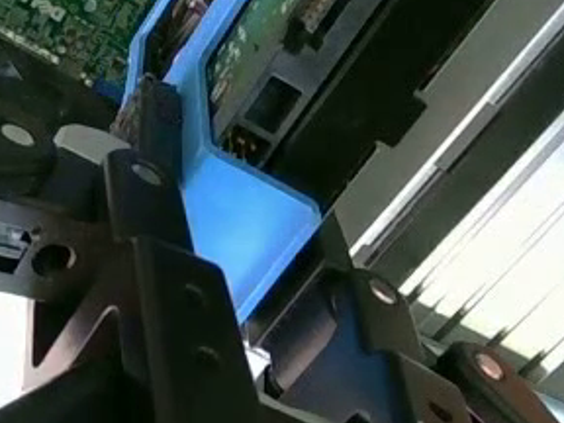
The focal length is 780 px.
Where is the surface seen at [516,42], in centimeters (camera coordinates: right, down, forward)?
(8.9, -6.5, 31.5)

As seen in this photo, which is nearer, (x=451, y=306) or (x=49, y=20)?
(x=49, y=20)

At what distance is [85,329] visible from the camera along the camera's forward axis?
96 millimetres

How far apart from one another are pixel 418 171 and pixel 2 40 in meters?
0.21

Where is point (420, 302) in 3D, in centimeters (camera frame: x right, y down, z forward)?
(9.7, 6.5, 57.3)

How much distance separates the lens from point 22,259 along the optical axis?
0.333 ft

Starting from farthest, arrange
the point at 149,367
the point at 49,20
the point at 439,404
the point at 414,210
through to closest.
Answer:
the point at 49,20, the point at 414,210, the point at 439,404, the point at 149,367

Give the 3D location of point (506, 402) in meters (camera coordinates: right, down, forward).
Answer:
(0.031, 0.027, 0.115)

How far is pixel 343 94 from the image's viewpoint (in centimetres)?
12.9

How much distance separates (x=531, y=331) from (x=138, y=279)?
556 mm

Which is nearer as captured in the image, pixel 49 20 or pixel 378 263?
pixel 378 263

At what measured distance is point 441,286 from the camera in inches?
22.39

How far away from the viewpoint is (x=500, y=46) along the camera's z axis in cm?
33.0

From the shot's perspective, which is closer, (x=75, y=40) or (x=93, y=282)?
(x=93, y=282)

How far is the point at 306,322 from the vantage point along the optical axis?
130 millimetres

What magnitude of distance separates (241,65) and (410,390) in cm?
6.7

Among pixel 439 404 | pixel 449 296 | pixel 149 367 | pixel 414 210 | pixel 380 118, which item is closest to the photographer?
pixel 149 367

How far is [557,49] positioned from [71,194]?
0.24 m

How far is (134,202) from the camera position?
10.6 cm

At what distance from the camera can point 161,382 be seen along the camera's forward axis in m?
0.07

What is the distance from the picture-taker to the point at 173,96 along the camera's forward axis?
0.15 metres

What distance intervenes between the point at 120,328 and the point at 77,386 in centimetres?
1.0

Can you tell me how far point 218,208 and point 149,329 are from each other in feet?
0.16
